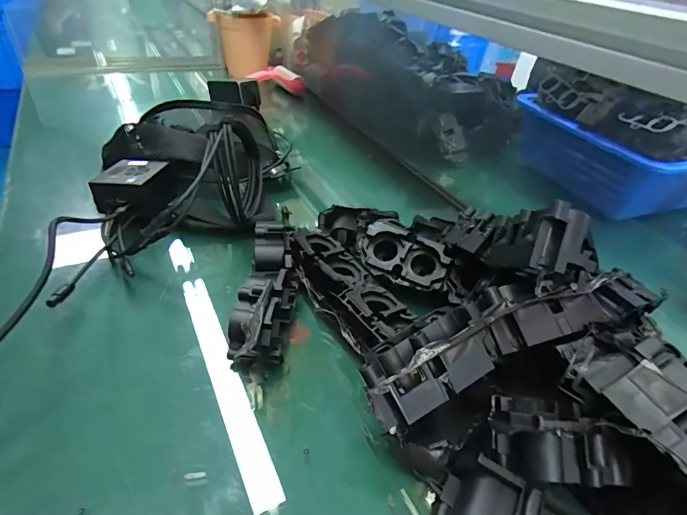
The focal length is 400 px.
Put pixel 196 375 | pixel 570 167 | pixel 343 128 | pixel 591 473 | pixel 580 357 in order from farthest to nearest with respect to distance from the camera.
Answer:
pixel 343 128
pixel 570 167
pixel 196 375
pixel 580 357
pixel 591 473

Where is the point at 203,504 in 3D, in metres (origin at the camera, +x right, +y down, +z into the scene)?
(-0.099, 0.174, 0.284)

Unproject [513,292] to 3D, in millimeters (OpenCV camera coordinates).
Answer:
(134, 28, 318)

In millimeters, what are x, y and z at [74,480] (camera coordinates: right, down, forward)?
(-193, 159, 288)

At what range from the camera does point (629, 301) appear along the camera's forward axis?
338mm

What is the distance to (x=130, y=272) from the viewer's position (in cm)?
43.0

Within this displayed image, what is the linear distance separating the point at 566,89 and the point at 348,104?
520 millimetres

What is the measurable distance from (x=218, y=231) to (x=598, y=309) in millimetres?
434

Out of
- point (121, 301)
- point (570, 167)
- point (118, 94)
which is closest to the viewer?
point (121, 301)

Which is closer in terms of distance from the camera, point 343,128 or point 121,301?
point 121,301

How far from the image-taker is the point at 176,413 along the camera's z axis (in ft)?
1.10

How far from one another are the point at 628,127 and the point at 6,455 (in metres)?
0.77

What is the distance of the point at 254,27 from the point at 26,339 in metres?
0.88

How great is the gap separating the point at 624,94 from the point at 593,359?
0.47m

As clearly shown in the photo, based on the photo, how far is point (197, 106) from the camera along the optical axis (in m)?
0.72

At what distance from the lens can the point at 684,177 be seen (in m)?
0.58

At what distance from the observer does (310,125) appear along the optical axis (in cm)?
112.2

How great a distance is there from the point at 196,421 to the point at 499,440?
23.7 centimetres

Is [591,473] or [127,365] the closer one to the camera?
[591,473]

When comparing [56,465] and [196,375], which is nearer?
[56,465]

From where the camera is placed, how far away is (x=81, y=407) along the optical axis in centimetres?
33.1

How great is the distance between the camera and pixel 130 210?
1.614 ft

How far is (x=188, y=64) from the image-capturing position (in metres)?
1.05
